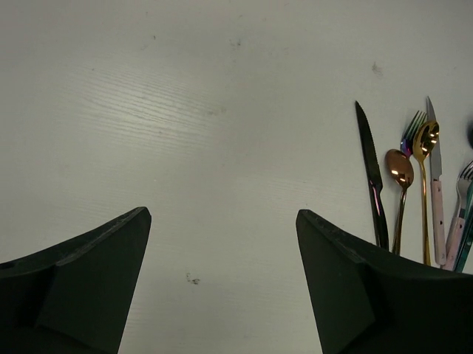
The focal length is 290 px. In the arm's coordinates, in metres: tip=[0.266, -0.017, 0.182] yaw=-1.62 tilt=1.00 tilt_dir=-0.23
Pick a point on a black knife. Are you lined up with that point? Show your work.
Black knife: at (375, 182)
Spot straight below the gripper: (185, 209)
Offset right in the image ≈ 0.240 m
Offset up in the image ≈ 0.036 m
Image right, in the arm's axes = (cos(yaw), sin(yaw)) = (cos(-1.62), sin(-1.62)) = (-0.049, -0.999)
Image up, in the arm's axes = (-sin(yaw), cos(yaw)) = (0.999, -0.049)
Move = offset right × image right + offset up × image up = 0.240 × (-0.049, -0.999) + 0.036 × (0.999, -0.049) = (0.024, -0.242) m
Goal = tip + move = (0.266, -0.017) + (0.024, -0.242) = (0.290, -0.259) m
Distance to move = √(0.024² + (-0.242)²) = 0.243 m
Lined up (within 0.02 m)? 0.243 ≥ 0.02, so no
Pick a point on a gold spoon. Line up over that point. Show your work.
Gold spoon: at (400, 166)
Spot straight below the gripper: (185, 209)
Offset right in the image ≈ 0.274 m
Offset up in the image ≈ 0.058 m
Image right, in the arm's axes = (cos(yaw), sin(yaw)) = (cos(-1.62), sin(-1.62)) = (-0.049, -0.999)
Image up, in the arm's axes = (-sin(yaw), cos(yaw)) = (0.999, -0.049)
Move = offset right × image right + offset up × image up = 0.274 × (-0.049, -0.999) + 0.058 × (0.999, -0.049) = (0.045, -0.277) m
Goal = tip + move = (0.266, -0.017) + (0.045, -0.277) = (0.311, -0.294) m
Distance to move = √(0.045² + (-0.277)²) = 0.281 m
Already lined up (within 0.02 m)? 0.281 ≥ 0.02, so no
